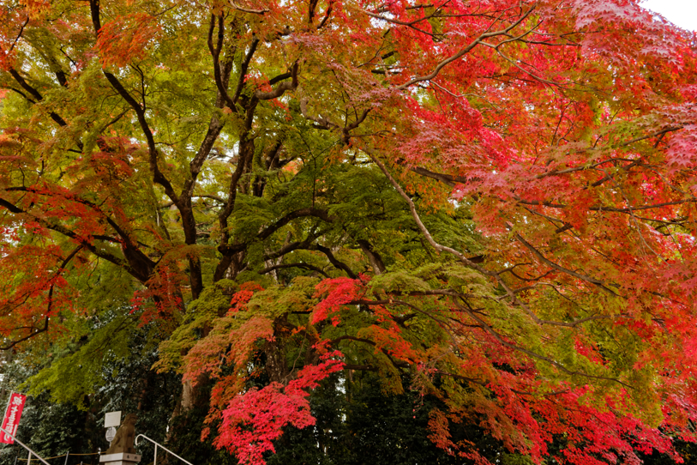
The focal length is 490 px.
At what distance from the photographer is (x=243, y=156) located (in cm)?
877

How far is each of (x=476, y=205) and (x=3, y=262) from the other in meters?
7.34

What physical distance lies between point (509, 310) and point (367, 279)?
6.44 ft

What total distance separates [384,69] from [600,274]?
15.4 feet

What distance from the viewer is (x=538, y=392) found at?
9249 millimetres

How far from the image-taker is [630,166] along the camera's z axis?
4.39 metres

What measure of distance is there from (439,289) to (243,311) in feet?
9.43

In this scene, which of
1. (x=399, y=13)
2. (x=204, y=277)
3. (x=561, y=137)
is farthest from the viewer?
(x=204, y=277)

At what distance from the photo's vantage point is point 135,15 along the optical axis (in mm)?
6223

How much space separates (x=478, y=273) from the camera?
19.9 ft

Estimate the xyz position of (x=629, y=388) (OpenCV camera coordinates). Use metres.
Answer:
(4.02, 2.23, 7.37)

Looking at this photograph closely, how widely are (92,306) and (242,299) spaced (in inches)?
155

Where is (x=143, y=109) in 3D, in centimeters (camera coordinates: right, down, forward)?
(-320, -192, 745)

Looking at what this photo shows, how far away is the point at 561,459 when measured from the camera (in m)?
12.1

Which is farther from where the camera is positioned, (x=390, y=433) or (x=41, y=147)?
(x=390, y=433)

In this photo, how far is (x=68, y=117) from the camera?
27.0 ft

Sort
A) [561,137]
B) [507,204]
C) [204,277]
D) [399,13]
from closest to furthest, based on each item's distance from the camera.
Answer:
[507,204] < [561,137] < [399,13] < [204,277]

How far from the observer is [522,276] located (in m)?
7.90

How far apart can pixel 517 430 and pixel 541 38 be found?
6.55 meters

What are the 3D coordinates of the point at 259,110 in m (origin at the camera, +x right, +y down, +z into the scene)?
(-1.57, -2.14, 8.47)

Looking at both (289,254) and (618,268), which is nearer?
(618,268)

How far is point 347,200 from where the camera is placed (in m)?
8.37
